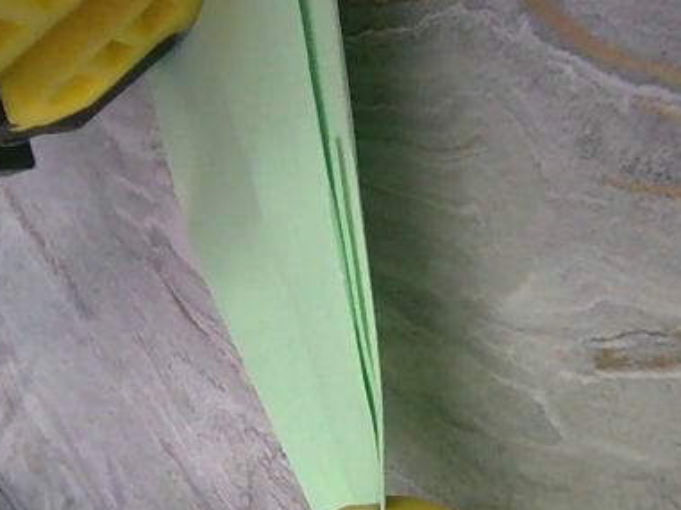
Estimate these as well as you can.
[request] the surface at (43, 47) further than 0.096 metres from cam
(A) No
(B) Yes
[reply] (B)
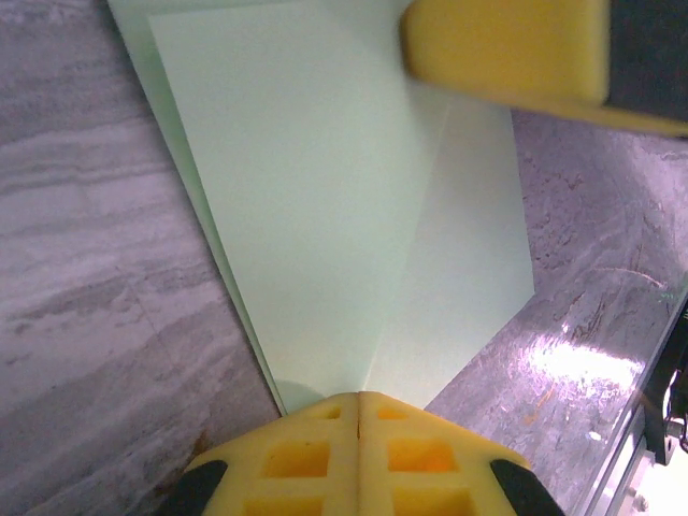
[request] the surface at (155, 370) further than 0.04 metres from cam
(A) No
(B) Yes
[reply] (B)
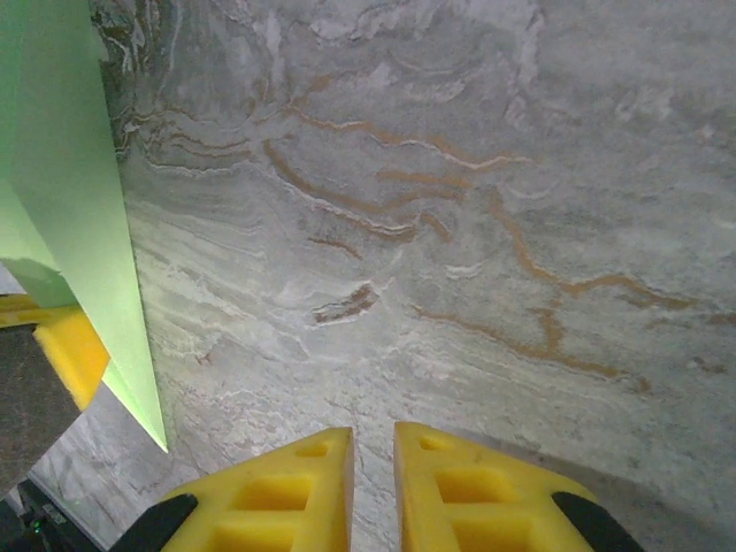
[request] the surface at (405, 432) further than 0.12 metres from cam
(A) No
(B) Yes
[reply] (A)
